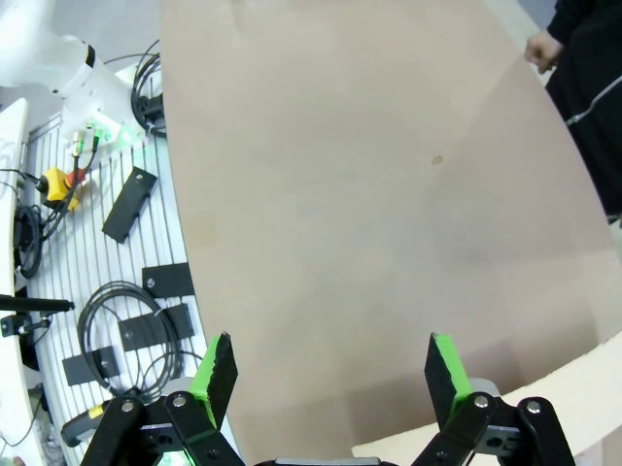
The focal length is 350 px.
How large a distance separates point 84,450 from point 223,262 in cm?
57.7

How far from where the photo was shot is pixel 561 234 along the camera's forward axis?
15.75 inches

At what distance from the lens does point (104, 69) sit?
565 millimetres

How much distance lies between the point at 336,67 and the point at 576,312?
0.49 m

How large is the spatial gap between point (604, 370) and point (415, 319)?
0.23 m

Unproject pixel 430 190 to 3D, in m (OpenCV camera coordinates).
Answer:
(0.152, -0.065, 0.434)

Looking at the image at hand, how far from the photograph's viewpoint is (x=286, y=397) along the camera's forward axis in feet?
1.33

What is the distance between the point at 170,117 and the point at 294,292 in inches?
13.25

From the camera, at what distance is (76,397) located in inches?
22.80

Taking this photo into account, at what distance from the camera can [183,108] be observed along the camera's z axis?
50.5cm

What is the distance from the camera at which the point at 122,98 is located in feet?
2.08

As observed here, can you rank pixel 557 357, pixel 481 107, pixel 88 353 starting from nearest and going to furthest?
pixel 557 357 → pixel 481 107 → pixel 88 353

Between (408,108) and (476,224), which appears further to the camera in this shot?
(408,108)

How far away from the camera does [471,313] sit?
39.8 centimetres

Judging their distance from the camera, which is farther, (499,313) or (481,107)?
(481,107)

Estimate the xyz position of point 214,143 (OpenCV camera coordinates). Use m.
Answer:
(-0.140, -0.142, 0.484)

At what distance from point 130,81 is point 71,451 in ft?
2.85

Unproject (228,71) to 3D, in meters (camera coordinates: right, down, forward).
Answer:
(-0.132, -0.272, 0.508)

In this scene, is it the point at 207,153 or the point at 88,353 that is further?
the point at 88,353

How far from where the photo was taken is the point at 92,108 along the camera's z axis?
1.899 ft

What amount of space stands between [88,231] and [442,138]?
0.69m

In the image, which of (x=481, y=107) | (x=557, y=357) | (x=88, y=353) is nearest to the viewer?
(x=557, y=357)

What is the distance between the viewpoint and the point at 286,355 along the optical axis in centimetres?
41.5
